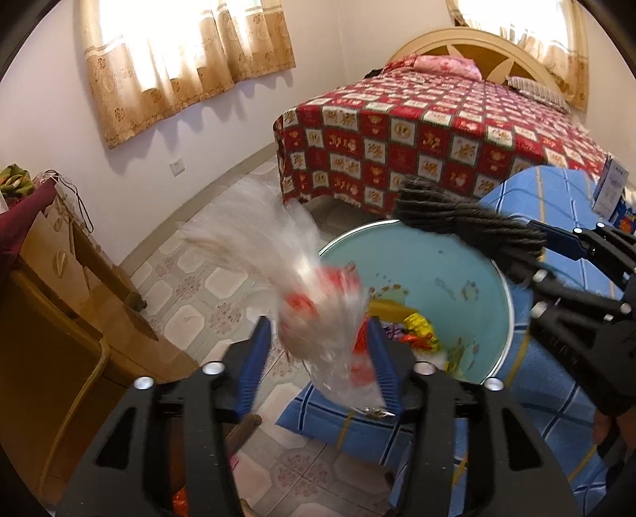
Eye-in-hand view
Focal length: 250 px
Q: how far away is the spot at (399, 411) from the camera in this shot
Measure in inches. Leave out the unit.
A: 2.4
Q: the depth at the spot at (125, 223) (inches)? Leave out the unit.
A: 43.4
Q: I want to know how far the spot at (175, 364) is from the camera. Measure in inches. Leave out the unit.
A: 20.9
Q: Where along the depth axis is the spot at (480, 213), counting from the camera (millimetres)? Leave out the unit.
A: 142
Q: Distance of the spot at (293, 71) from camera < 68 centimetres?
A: No.
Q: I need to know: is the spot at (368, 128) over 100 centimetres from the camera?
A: No.
